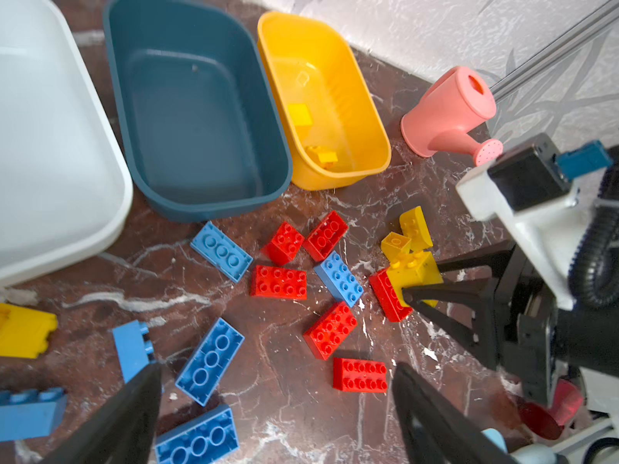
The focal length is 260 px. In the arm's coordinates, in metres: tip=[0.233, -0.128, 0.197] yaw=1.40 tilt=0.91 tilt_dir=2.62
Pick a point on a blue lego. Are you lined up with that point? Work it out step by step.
Blue lego: at (201, 374)
Where the gripper would land, going straight down: (198, 356)
Error right in the image ≈ 0.005 m
Error up in the image ≈ -0.013 m
Image right, in the arm's axes = (cos(yaw), sin(yaw)) = (cos(1.40), sin(1.40)) = (0.170, 0.985)
Image up, in the arm's axes = (-sin(yaw), cos(yaw)) = (-0.985, 0.170)
Move = error right × image right + error up × image up = 0.005 × (0.170, 0.985) + (-0.013) × (-0.985, 0.170) = (0.014, 0.003) m
New position = tip + move = (0.233, -0.128) + (0.014, 0.003) = (0.247, -0.125) m
Length of the move = √(0.014² + 0.003²) = 0.014 m
Lined up (within 0.02 m)? 0.014 < 0.02, so yes
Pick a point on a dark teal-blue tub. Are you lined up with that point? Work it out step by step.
Dark teal-blue tub: at (204, 137)
Where the gripper would land, going straight down: (198, 356)
Error right in the image ≈ -0.014 m, ignoring height (the point only appears right of the landing spot because of the viewpoint)
Error up in the image ≈ 0.237 m
Image right, in the arm's axes = (cos(yaw), sin(yaw)) = (cos(1.40), sin(1.40)) = (0.170, 0.985)
Image up, in the arm's axes = (-sin(yaw), cos(yaw)) = (-0.985, 0.170)
Move = error right × image right + error up × image up = -0.014 × (0.170, 0.985) + 0.237 × (-0.985, 0.170) = (-0.236, 0.026) m
New position = tip + move = (0.233, -0.128) + (-0.236, 0.026) = (-0.003, -0.102) m
Length of the move = √((-0.236)² + 0.026²) = 0.237 m
Lined up (within 0.02 m)? 0.237 ≥ 0.02, so no
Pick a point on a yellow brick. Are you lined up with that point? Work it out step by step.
Yellow brick: at (15, 329)
Where the gripper would land, going straight down: (198, 356)
Error right in the image ≈ -0.135 m
Error up in the image ≈ 0.021 m
Image right, in the arm's axes = (cos(yaw), sin(yaw)) = (cos(1.40), sin(1.40)) = (0.170, 0.985)
Image up, in the arm's axes = (-sin(yaw), cos(yaw)) = (-0.985, 0.170)
Move = error right × image right + error up × image up = -0.135 × (0.170, 0.985) + 0.021 × (-0.985, 0.170) = (-0.044, -0.129) m
New position = tip + move = (0.233, -0.128) + (-0.044, -0.129) = (0.189, -0.257) m
Length of the move = √((-0.044)² + (-0.129)²) = 0.136 m
Lined up (within 0.02 m)? 0.136 ≥ 0.02, so no
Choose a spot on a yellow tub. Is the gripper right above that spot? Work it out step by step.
Yellow tub: at (337, 139)
Where the gripper would land, going straight down: (198, 356)
Error right in the image ≈ 0.197 m
Error up in the image ≈ 0.303 m
Image right, in the arm's axes = (cos(yaw), sin(yaw)) = (cos(1.40), sin(1.40)) = (0.170, 0.985)
Image up, in the arm's axes = (-sin(yaw), cos(yaw)) = (-0.985, 0.170)
Move = error right × image right + error up × image up = 0.197 × (0.170, 0.985) + 0.303 × (-0.985, 0.170) = (-0.265, 0.246) m
New position = tip + move = (0.233, -0.128) + (-0.265, 0.246) = (-0.032, 0.118) m
Length of the move = √((-0.265)² + 0.246²) = 0.362 m
Lined up (within 0.02 m)? 0.362 ≥ 0.02, so no
